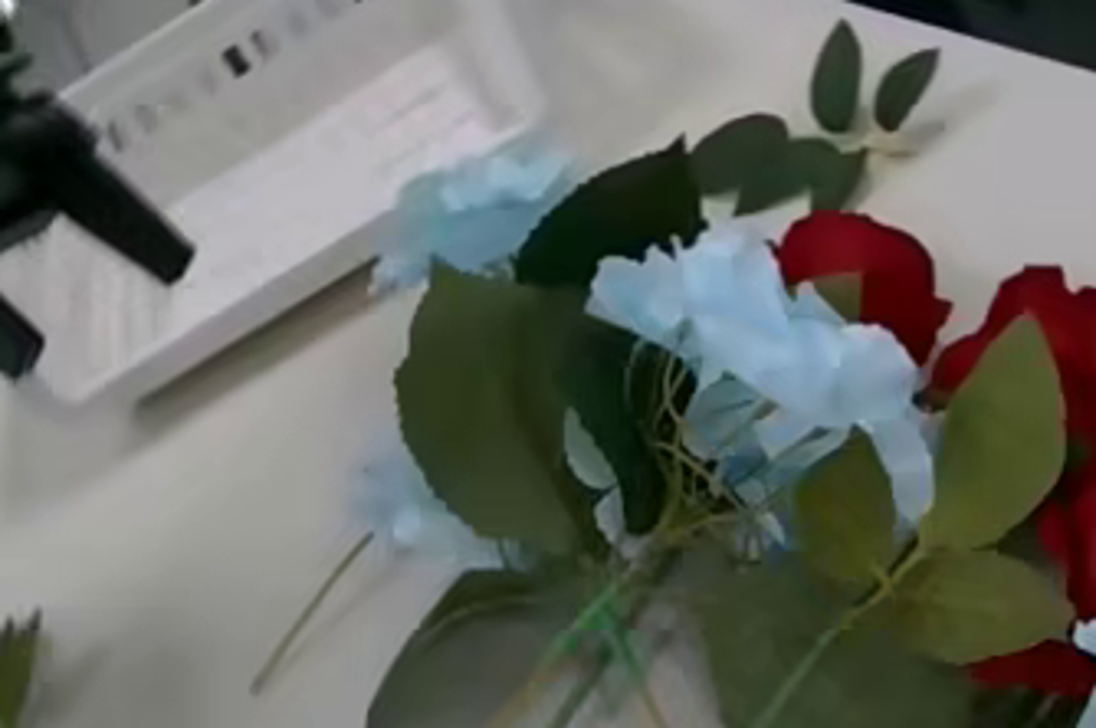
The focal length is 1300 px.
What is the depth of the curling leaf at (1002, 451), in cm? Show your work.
Actual span ~ 7.1 cm
Edges: (984, 545), (1028, 317)
Span in pixels = sqrt((1028 - 984)**2 + (545 - 317)**2) = 232 px
Depth = focal length * actual span / span in pixels = 1300 * 7.1 / 232 = 39.8 cm
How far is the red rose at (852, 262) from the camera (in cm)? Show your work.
Actual span ~ 6.9 cm
Edges: (794, 227), (945, 318)
Span in pixels = sqrt((945 - 794)**2 + (318 - 227)**2) = 176 px
Depth = focal length * actual span / span in pixels = 1300 * 6.9 / 176 = 51.0 cm
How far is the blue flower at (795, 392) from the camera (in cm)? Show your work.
Actual span ~ 12.6 cm
Edges: (615, 259), (930, 491)
Span in pixels = sqrt((930 - 615)**2 + (491 - 259)**2) = 391 px
Depth = focal length * actual span / span in pixels = 1300 * 12.6 / 391 = 41.9 cm
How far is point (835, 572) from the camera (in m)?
0.384
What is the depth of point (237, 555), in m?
0.648
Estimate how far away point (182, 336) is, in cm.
74.2
